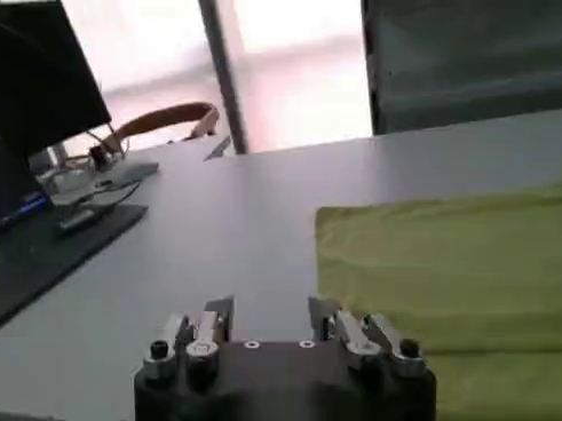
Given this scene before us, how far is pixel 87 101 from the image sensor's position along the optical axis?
3.188ft

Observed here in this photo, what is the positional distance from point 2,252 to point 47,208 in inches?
5.98

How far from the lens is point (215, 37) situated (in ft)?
5.789

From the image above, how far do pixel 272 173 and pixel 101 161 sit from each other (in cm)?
50.2

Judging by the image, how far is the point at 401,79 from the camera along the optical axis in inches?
54.36

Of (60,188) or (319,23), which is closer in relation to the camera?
(60,188)

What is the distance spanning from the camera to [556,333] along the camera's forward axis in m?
0.257

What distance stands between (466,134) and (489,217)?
27.2 cm

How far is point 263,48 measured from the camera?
175.4cm

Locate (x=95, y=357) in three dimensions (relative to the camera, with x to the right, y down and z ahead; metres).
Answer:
(-0.164, 0.130, 0.318)

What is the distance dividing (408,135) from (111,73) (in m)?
1.837

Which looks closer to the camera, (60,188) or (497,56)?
(60,188)

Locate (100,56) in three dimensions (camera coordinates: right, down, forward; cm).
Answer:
(-96.9, -82.5, 194.7)

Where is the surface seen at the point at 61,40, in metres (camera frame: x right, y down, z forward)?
(-0.554, -0.429, 0.908)

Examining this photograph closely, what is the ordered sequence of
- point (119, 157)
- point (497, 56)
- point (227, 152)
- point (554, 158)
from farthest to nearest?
point (227, 152), point (497, 56), point (119, 157), point (554, 158)

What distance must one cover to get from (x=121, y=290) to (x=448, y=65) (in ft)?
4.611

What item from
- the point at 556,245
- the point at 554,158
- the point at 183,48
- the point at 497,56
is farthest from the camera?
the point at 183,48

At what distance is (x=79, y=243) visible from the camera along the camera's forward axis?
1.695 feet

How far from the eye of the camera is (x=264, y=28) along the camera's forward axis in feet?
5.617

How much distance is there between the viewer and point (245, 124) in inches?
76.31

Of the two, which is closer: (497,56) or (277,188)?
(277,188)

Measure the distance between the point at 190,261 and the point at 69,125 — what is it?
0.719 metres

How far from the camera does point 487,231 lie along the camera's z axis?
0.379 metres
